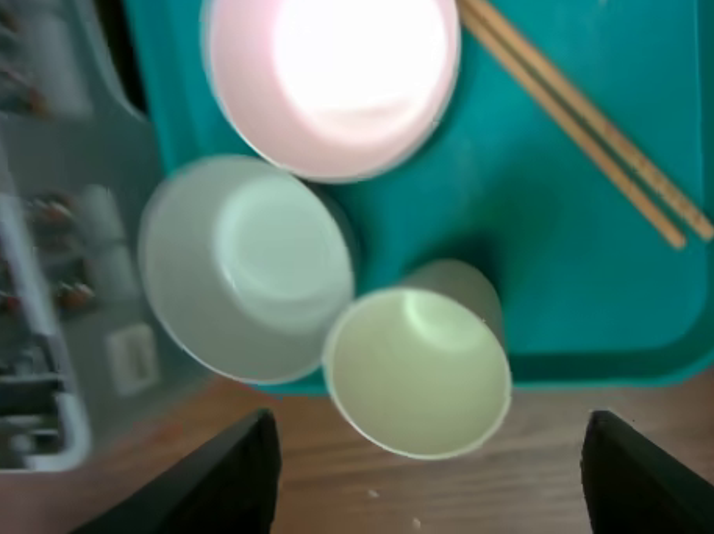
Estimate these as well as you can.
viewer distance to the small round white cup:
246 mm.
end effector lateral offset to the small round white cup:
Left: 5 mm.
